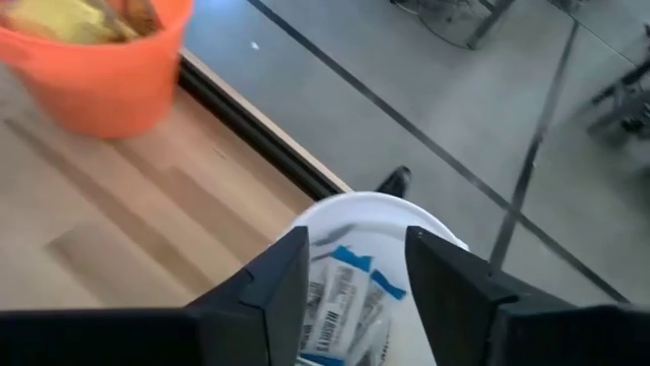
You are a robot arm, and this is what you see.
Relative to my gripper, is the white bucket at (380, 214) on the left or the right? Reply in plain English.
The white bucket at (380, 214)? right.
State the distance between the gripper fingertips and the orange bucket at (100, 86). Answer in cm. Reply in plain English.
Looks like 23.5 cm.
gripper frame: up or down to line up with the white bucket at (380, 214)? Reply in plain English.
In gripper coordinates, pointing straight at the white bucket at (380, 214) requires the gripper to move down.
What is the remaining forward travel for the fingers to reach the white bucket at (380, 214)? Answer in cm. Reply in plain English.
11.2 cm more.
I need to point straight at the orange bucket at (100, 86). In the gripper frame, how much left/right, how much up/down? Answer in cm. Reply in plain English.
Move the gripper 17.8 cm to the left and 3.8 cm up.
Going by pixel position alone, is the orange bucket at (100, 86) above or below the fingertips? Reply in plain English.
The orange bucket at (100, 86) appears above the fingertips in the photo.
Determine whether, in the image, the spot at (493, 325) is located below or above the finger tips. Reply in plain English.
In the image, the spot at (493, 325) is below the finger tips.
